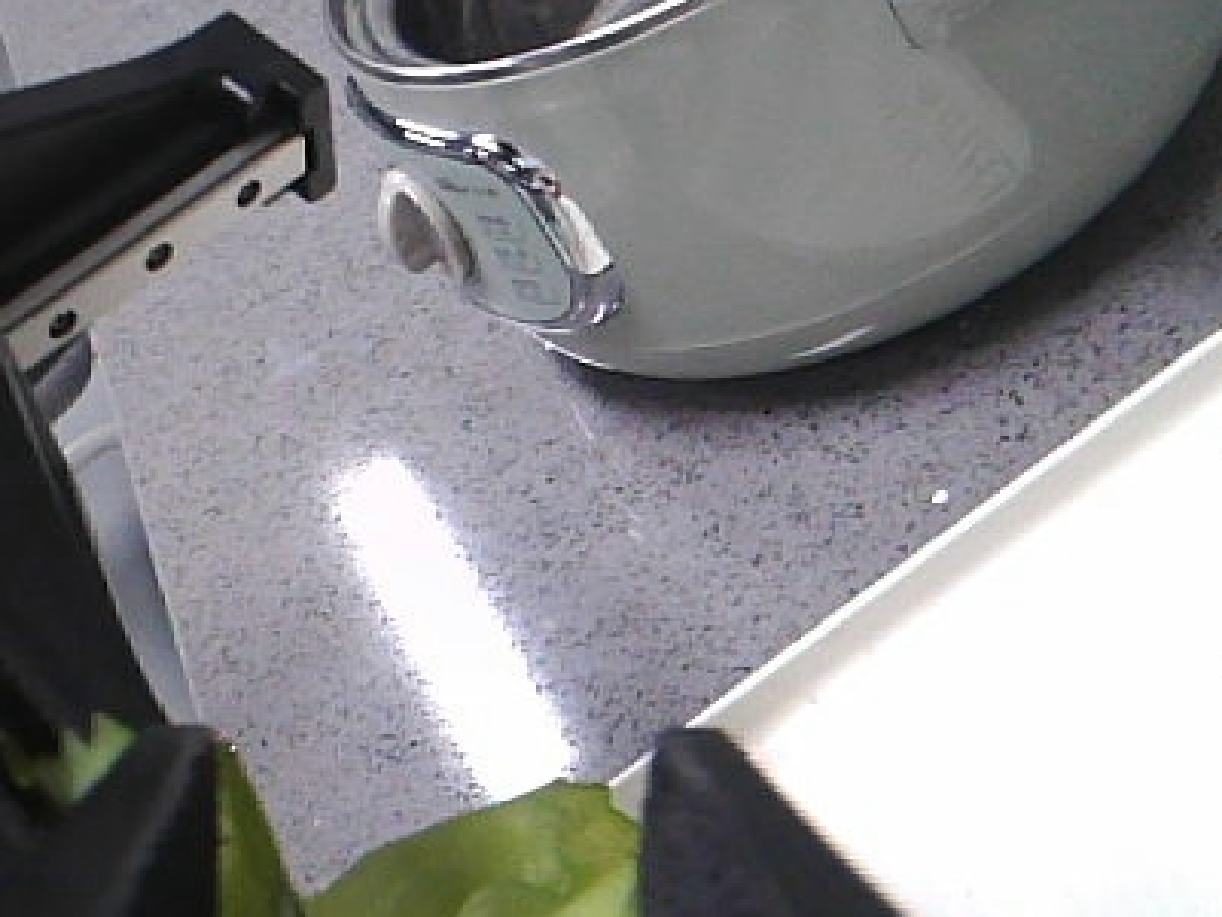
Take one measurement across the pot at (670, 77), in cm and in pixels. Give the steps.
Physical size ≈ 22.2 cm
Edge pixels: (355, 77), (1205, 77)
Size in pixels = 1205 − 355 = 850 px
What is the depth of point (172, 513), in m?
0.574
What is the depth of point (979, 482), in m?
0.388
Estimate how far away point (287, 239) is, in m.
0.670
